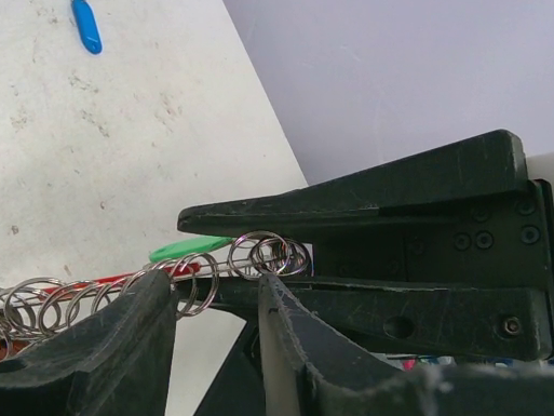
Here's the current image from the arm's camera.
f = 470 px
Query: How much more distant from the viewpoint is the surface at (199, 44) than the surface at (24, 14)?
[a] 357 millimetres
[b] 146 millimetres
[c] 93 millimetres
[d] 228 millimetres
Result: d
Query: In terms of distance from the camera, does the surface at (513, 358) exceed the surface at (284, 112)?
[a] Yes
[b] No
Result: b
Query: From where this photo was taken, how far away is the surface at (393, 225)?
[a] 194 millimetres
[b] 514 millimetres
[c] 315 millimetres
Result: a
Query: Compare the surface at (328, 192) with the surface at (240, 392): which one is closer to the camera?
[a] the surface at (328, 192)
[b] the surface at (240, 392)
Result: a
